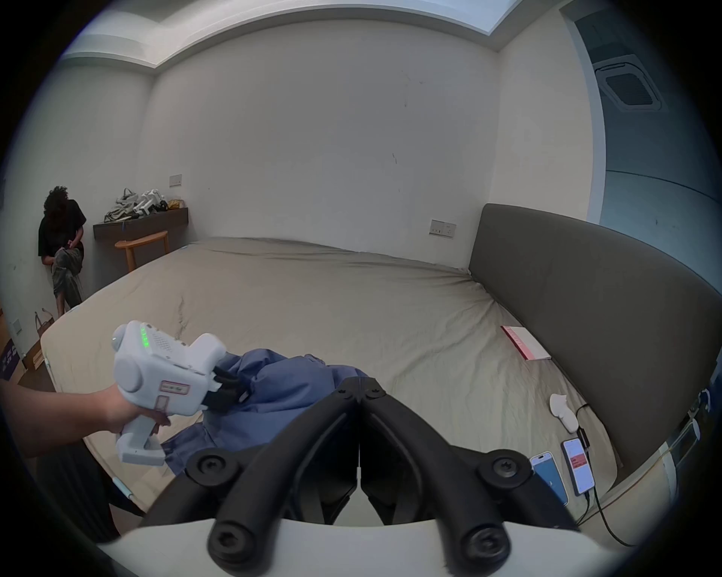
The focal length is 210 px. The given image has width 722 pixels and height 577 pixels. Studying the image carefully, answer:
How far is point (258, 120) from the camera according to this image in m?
1.060

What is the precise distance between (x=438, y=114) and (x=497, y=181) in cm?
58.7

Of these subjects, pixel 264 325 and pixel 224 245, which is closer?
pixel 264 325

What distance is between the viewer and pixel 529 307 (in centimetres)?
73.5

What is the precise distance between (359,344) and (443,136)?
135.3 cm

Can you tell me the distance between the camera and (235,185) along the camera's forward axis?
4.124ft

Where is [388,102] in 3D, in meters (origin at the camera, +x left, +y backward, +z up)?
(-0.175, -1.010, 1.183)

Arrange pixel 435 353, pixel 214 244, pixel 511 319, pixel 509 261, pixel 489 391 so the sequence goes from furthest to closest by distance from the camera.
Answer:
pixel 214 244, pixel 509 261, pixel 511 319, pixel 435 353, pixel 489 391

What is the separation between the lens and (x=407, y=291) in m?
0.936

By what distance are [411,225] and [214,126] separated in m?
1.688

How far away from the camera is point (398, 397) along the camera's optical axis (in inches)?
16.70

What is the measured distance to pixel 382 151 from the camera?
1.154m

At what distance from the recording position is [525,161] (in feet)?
2.630

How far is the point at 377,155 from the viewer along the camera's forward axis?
1.168 meters

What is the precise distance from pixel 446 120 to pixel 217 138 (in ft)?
5.345

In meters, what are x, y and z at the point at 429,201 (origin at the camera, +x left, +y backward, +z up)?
(-0.441, -1.264, 0.565)

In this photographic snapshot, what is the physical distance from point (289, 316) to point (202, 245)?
108.2cm

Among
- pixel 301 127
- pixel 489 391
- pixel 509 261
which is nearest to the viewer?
pixel 489 391

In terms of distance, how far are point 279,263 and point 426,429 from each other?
3.551 ft

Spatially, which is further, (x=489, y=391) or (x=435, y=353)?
(x=435, y=353)

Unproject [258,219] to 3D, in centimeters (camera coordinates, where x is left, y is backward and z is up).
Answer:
(73.2, -136.1, 49.4)

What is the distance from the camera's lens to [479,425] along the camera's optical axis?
357mm

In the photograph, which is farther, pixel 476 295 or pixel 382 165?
pixel 382 165
